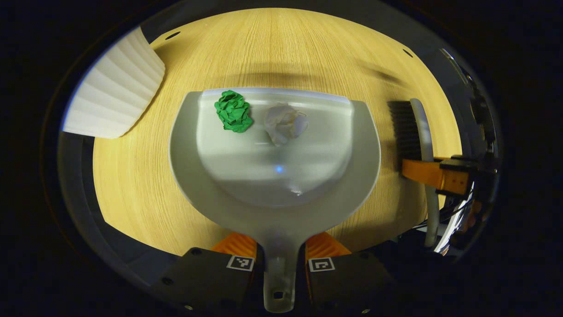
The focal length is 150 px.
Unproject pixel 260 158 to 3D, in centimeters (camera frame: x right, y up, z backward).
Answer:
(-2.1, 0.0, -14.3)

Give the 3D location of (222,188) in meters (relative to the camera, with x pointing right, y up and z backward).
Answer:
(-0.059, -0.034, -0.135)

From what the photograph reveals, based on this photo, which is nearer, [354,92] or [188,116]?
[188,116]

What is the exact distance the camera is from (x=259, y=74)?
15.7cm

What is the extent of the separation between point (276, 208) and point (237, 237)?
0.167 feet

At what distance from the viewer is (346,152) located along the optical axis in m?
0.150

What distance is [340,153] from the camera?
0.150 metres

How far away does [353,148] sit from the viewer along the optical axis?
5.80 inches

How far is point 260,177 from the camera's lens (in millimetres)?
142

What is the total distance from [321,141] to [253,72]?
0.132 meters

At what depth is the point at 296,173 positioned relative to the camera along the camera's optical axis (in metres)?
0.145

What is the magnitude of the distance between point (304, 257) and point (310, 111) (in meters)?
0.150

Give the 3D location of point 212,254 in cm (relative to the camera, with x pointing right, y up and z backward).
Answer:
(-4.1, -6.5, -6.3)

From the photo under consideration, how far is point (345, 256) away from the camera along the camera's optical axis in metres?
0.063

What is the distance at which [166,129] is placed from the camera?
0.471ft

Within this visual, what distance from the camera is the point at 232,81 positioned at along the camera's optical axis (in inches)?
6.04

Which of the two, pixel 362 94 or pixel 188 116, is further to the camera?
pixel 362 94

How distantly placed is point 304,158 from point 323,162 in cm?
2.1

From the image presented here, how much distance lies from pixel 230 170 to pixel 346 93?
0.595ft

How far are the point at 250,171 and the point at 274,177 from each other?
24mm
